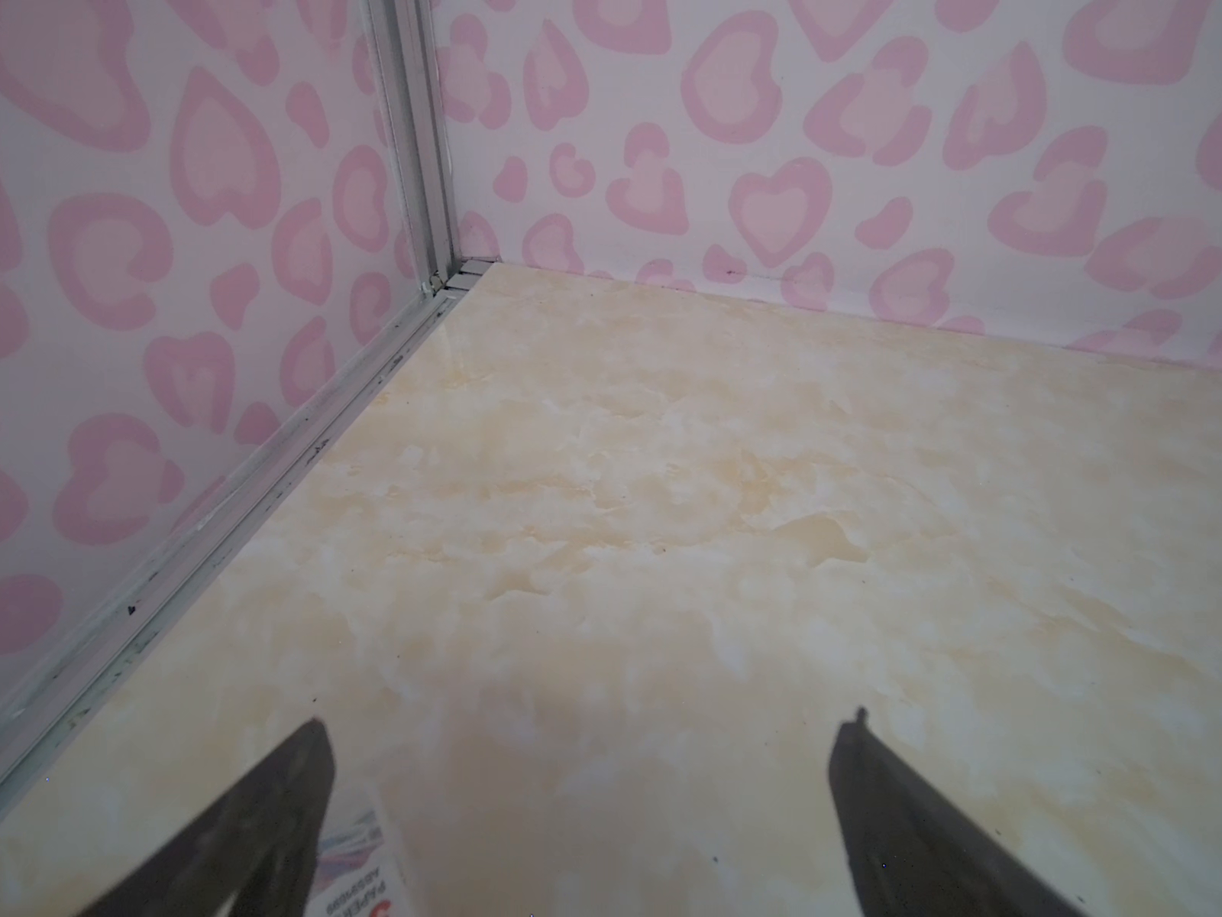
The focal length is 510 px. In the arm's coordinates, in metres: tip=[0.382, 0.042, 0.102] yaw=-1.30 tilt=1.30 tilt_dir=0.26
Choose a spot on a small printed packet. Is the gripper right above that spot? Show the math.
Small printed packet: at (357, 873)
Going straight down, the gripper lands at: (568, 880)
Offset right in the picture ≈ -0.056 m
Offset up in the picture ≈ -0.003 m
Picture right, in the arm's axes = (cos(yaw), sin(yaw)) = (cos(-1.30), sin(-1.30)) = (0.267, -0.964)
Picture up, in the arm's axes = (-sin(yaw), cos(yaw)) = (0.964, 0.267)
Move = offset right · picture right + offset up · picture up = -0.056 · (0.267, -0.964) + (-0.003) · (0.964, 0.267) = (-0.018, 0.053) m
Target = tip + move = (0.382, 0.042) + (-0.018, 0.053) = (0.364, 0.095) m
Length of the move = √((-0.018)² + 0.053²) = 0.056 m
Lined up (within 0.02 m)? 0.056 ≥ 0.02, so no
